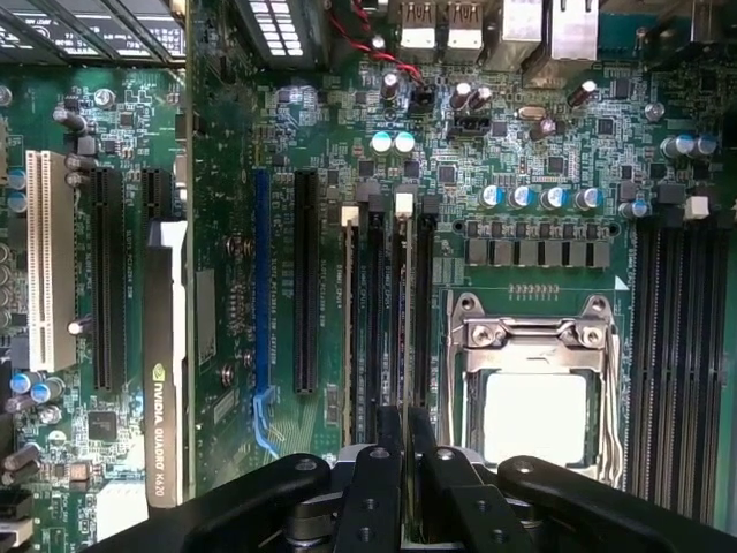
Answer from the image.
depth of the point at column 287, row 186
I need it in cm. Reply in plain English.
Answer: 18.8cm from the camera.
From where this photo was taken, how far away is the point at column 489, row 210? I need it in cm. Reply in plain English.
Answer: About 19.0cm from the camera.
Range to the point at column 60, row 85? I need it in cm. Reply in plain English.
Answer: Around 18.4cm.
